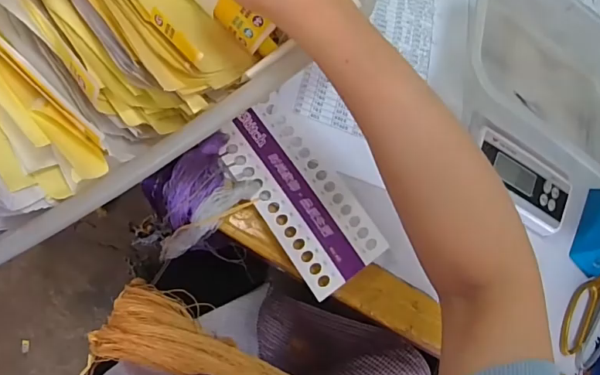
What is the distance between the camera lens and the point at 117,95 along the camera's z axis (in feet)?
1.024

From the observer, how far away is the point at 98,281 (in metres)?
0.968

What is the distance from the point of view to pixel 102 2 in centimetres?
30.6

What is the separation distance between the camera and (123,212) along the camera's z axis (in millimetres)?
990

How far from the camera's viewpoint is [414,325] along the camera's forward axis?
18.03 inches

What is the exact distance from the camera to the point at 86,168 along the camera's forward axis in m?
0.291

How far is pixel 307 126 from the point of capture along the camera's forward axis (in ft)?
1.555

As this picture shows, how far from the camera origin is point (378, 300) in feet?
1.490

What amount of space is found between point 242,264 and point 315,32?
40.8 centimetres

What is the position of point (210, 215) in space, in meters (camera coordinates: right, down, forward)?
(-0.079, 0.025, 0.426)

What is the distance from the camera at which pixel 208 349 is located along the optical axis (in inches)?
20.89

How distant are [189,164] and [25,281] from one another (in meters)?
0.744

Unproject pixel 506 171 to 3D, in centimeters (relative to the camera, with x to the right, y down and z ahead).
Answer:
(23.5, -0.7, 50.2)

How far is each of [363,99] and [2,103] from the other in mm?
241

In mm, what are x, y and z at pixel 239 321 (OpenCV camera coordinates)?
(-69, 175, 612)
